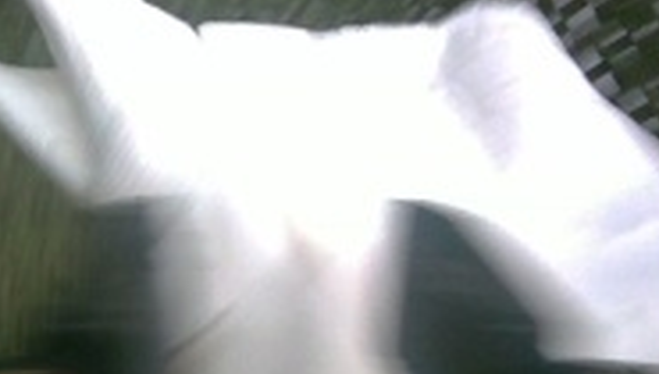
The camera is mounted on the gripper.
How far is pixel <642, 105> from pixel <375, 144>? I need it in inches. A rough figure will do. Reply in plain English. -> Measured in 3D, the distance from pixel <642, 105> to pixel <375, 144> is 5in.
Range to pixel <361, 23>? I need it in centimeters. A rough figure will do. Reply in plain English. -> The estimated depth of pixel <361, 23> from the camera is 34cm.
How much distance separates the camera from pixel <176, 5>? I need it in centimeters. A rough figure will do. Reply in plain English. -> In this image, the depth of pixel <176, 5> is roughly 31cm.
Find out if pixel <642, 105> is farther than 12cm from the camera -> yes
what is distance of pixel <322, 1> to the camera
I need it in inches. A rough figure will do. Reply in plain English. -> Along the camera's viewing axis, pixel <322, 1> is 13in out.
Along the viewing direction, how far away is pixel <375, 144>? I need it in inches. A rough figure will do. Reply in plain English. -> From the viewpoint of this photo, pixel <375, 144> is 6in away.
